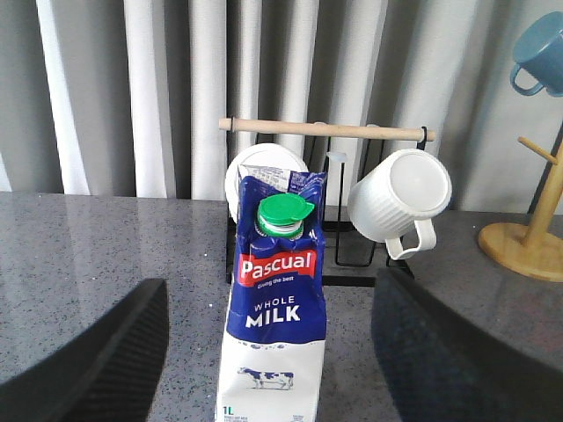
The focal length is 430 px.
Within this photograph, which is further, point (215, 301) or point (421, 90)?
point (421, 90)

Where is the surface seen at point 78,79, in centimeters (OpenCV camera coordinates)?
(-27.0, -14.9, 57.8)

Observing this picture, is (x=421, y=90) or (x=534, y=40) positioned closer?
(x=534, y=40)

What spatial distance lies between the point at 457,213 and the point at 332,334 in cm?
37.7

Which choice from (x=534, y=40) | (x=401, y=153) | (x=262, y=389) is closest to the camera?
(x=262, y=389)

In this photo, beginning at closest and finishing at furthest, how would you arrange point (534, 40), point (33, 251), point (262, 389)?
point (262, 389), point (534, 40), point (33, 251)

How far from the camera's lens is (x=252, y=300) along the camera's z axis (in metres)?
0.264

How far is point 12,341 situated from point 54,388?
0.412 m

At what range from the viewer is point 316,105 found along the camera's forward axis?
647 millimetres

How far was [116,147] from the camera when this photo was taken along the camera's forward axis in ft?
2.145

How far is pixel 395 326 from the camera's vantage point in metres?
0.100

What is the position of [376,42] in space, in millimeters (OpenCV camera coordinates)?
(124, -198, 574)

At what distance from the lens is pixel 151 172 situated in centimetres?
65.0

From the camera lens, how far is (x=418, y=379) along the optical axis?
88 mm

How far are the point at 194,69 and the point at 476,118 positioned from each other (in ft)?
1.445

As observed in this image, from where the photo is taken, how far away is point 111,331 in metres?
0.084

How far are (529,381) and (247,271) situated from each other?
199 millimetres

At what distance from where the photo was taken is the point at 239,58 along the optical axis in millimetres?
578

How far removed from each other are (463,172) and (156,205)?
0.499m

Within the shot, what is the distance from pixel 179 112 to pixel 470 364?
0.606m

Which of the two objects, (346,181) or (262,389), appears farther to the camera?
(346,181)

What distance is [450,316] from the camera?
0.290 feet

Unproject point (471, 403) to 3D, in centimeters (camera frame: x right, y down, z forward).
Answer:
(3.1, 3.4, 7.0)
